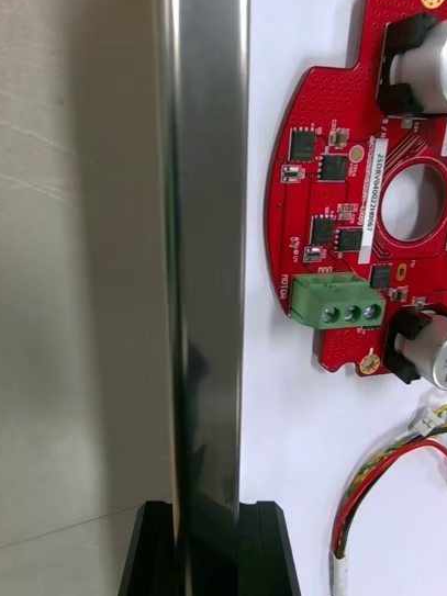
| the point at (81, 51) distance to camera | 84mm |
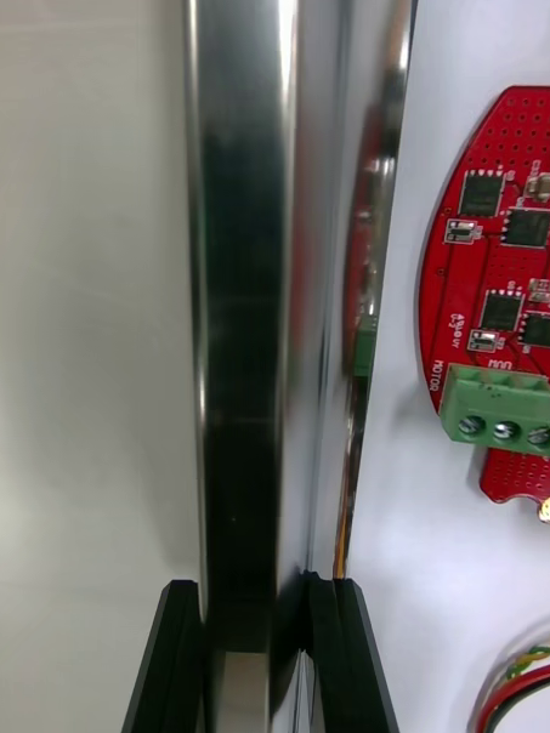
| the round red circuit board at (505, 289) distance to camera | 80mm |
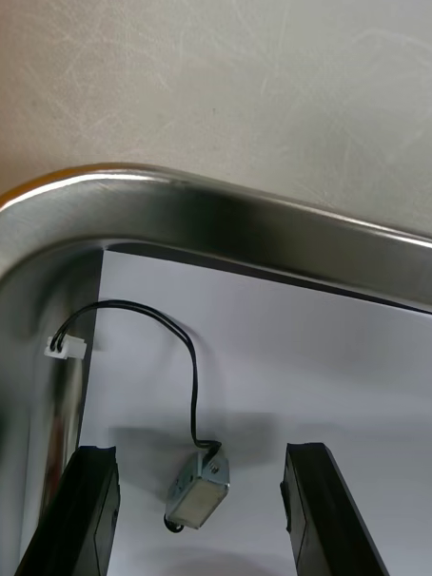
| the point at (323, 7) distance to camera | 78mm |
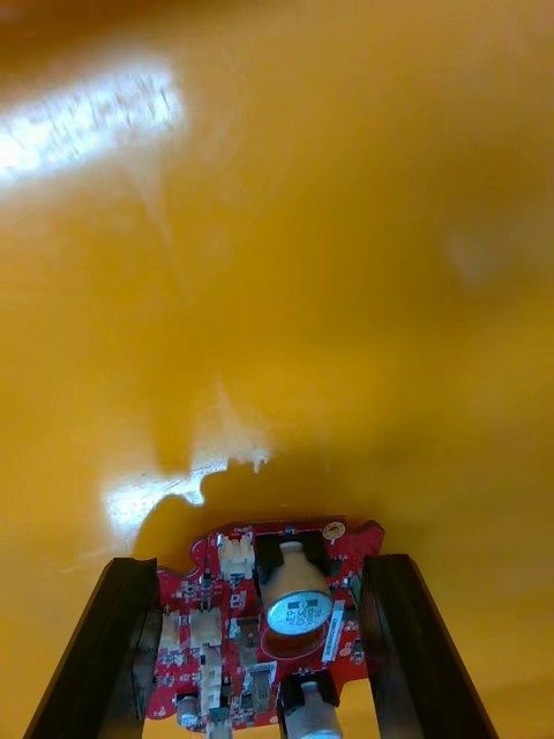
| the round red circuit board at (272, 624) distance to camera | 105mm |
